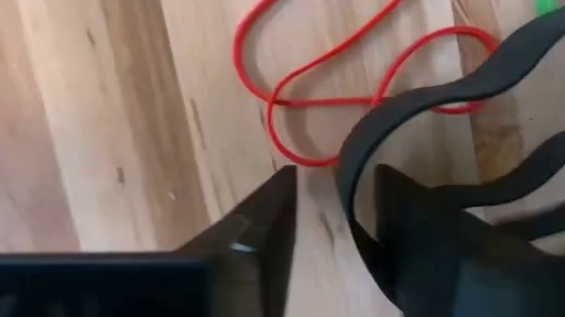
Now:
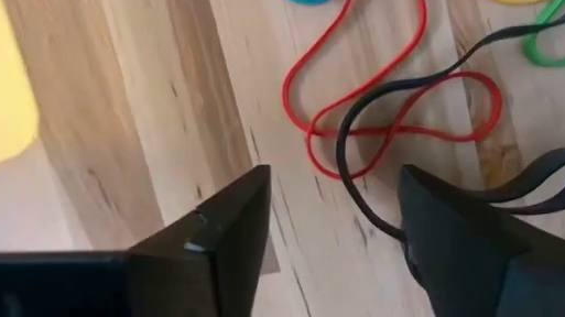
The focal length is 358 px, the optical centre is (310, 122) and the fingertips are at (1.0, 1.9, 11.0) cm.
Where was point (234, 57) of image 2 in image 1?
[172, 0]
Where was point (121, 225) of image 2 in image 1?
[14, 217]
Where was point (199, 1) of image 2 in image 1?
out of view
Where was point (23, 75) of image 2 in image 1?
out of view
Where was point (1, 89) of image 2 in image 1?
out of view
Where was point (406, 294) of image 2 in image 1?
[378, 304]
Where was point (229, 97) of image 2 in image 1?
[165, 54]
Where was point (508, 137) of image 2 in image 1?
[509, 115]
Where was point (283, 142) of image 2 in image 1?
[233, 113]
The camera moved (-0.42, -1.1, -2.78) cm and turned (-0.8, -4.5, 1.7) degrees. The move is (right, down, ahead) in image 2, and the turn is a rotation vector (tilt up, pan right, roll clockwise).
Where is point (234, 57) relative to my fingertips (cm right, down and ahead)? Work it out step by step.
Match in image 1: (172, 0)
Lens distortion: small
Corrected for the turn = (172, 0) rotated by (0.8, 4.5, -1.7) degrees = (199, 1)
Shift in y = 1 − 57 = -56 px
Pixels from centre = 1 − 122 = -121 px
Depth = (focal length × move down − pixels from centre × move ahead) ÷ shift = (358 × (-1.1) − (-121) × (-2.78)) ÷ (-56) = (-393.8 − 336.38) ÷ (-56) = -730.18 ÷ (-56) = 13.0 cm
Right of the camera = (x − centre x) × depth ÷ focal length = (234 − 310) × 13.0 ÷ 358 = -2.8 cm
Down from the camera = (y − centre y) × depth ÷ focal length = (57 − 122) × 13.0 ÷ 358 = -2.4 cm
Offset = (right, down, depth) − fingertips = (-2.8, -2.4, 13.0) − (1.0, 1.9, 11.0) = (-3.8, -4.3, 2.0) cm
Would the fingertips close on that exact spot? no
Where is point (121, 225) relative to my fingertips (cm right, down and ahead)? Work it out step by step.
Match in image 1: (14, 217)
Lens distortion: small
Corrected for the turn = (14, 217) rotated by (0.8, 4.5, -1.7) degrees = (62, 214)
Shift in x = 62 − 121 = -59 px
Pixels from centre = 62 − 310 = -248 px
Depth = (focal length × move right − pixels from centre × move ahead) ÷ shift = (358 × (-0.42) − (-248) × (-2.78)) ÷ (-59) = (-150.36 − 689.44) ÷ (-59) = -839.8 ÷ (-59) = 14.2 cm
Right of the camera = (x − centre x) × depth ÷ focal length = (121 − 310) × 14.2 ÷ 358 = -7.5 cm
Down from the camera = (y − centre y) × depth ÷ focal length = (225 − 122) × 14.2 ÷ 358 = 4.1 cm
Offset = (right, down, depth) − fingertips = (-7.5, 4.1, 14.2) − (1.0, 1.9, 11.0) = (-8.5, 2.2, 3.2) cm
Would the fingertips close on that exact spot? no
